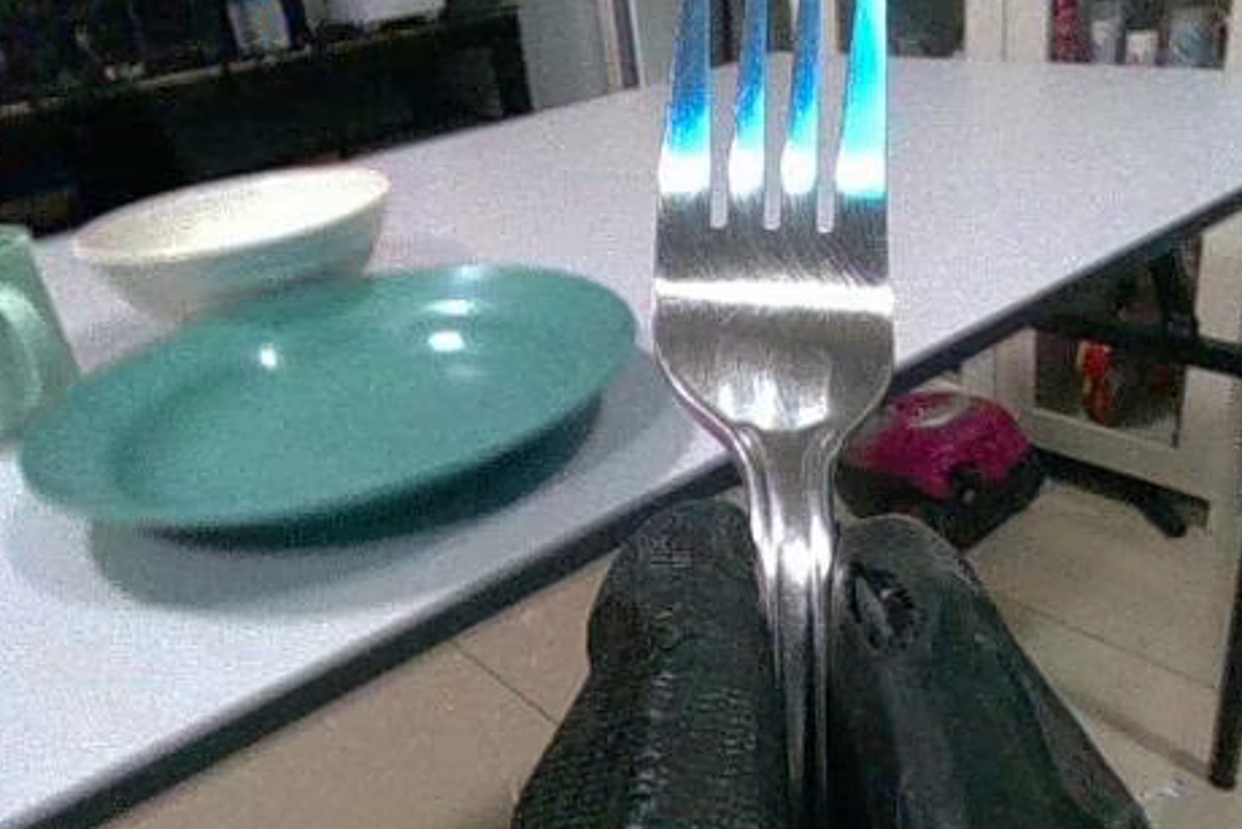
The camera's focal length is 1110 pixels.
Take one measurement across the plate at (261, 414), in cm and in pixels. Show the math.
Real span ≈ 21.6 cm
Edge pixels: (23, 474), (633, 322)
Span in the image = √((633 - 23)² + (474 - 322)²) = 629 px
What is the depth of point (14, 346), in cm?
44.6
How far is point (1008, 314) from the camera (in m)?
0.477
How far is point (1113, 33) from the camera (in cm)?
128.8
